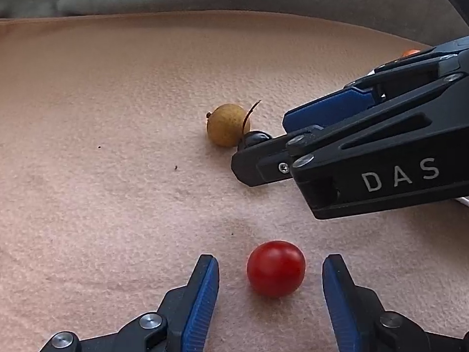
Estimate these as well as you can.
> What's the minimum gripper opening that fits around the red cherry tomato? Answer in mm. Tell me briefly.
25 mm wide.
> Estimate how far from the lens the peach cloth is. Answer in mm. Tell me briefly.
Maybe 140 mm.
